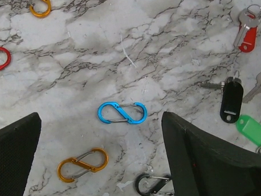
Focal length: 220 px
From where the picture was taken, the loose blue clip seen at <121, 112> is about 23.2 centimetres away.
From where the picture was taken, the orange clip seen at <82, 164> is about 22.0 centimetres away.
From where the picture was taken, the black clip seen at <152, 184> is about 23.7 centimetres away.
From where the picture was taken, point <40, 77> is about 22.3 centimetres away.
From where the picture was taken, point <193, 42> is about 26.6 centimetres away.
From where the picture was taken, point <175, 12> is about 26.5 centimetres away.
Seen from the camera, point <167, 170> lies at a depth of 24.3 centimetres.
